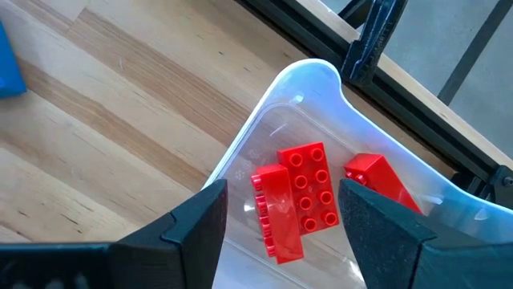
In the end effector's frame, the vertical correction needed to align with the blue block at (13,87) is 32 millimetres up.
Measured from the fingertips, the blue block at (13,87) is 190 millimetres away.
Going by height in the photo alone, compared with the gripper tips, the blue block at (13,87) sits higher.
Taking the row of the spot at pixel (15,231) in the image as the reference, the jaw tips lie above it.
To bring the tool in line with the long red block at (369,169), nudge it right.
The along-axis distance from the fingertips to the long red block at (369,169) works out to 73 millimetres.
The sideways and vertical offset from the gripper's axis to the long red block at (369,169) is 67 millimetres right and 26 millimetres down.
